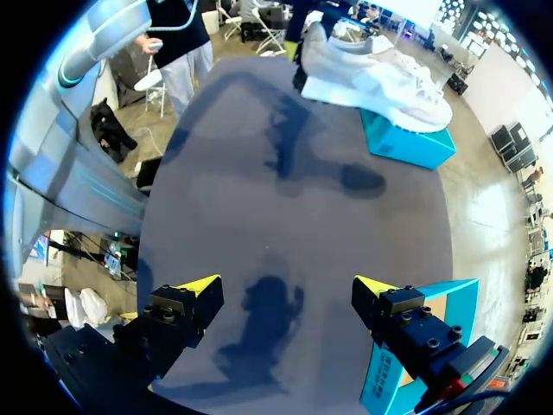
- camera to the point at column 210, row 256 distance pls
[1] 272 mm
[2] 387 mm
[3] 552 mm
- 2
- closest to cam between the point at column 149, row 143 and the point at column 422, row 262?
[1] the point at column 422, row 262
[2] the point at column 149, row 143
- 1
- Measure the straight-line distance from the point at column 308, row 272 to the point at column 422, row 262.
[1] 227 mm
[2] 350 mm
- 2
- Could you work out the distance between the point at column 148, row 207 and the point at column 149, row 143?
[1] 3163 mm
[2] 6673 mm
[3] 1499 mm
[4] 711 mm
- 3
- Please estimate how far the point at column 383, row 251 lies from the point at column 210, row 256.
[1] 427 mm
[2] 292 mm
- 1
